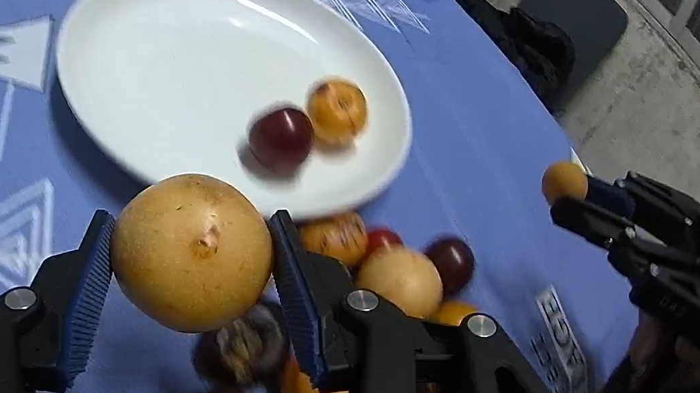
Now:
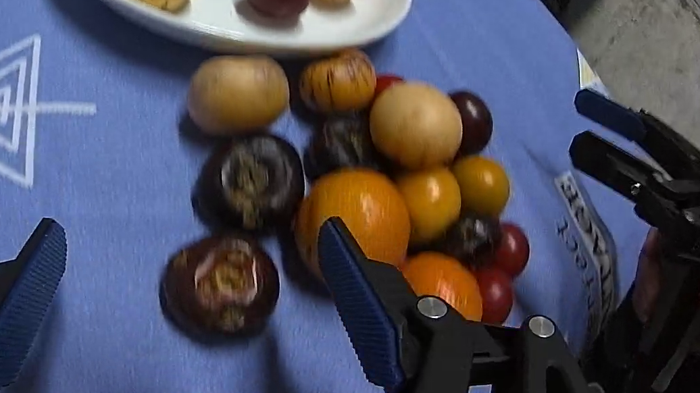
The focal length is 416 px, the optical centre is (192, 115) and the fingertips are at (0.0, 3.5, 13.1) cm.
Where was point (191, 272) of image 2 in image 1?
out of view
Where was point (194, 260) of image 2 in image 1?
out of view
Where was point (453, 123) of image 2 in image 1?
[433, 288]
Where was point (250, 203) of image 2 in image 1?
[242, 363]
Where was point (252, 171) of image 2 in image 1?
[246, 337]
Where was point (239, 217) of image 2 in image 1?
[232, 374]
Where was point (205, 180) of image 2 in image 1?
[203, 346]
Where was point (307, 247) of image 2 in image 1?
out of view
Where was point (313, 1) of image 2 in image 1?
[316, 147]
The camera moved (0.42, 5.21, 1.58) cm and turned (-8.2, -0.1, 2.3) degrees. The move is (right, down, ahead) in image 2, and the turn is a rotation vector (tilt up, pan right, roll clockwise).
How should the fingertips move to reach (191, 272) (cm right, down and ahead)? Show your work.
Same point in image 1: out of view, so can't triangulate
Depth by eye: about 13.7 cm
Right of the camera: about 0.0 cm
Down from the camera: about 5.4 cm
From the fingertips = (right, down, depth) - fingertips = (0.0, 5.4, 13.7) - (0.0, 3.5, 13.1) = (0.0, 1.9, 0.6) cm
Is that point where the fingertips would close? no
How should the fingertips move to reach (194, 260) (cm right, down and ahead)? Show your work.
Same point in image 1: out of view, so can't triangulate
Depth by eye: about 14.0 cm
Right of the camera: about 0.1 cm
Down from the camera: about 5.1 cm
From the fingertips = (right, down, depth) - fingertips = (0.1, 5.1, 14.0) - (0.0, 3.5, 13.1) = (0.1, 1.6, 0.9) cm
Is that point where the fingertips would close? no
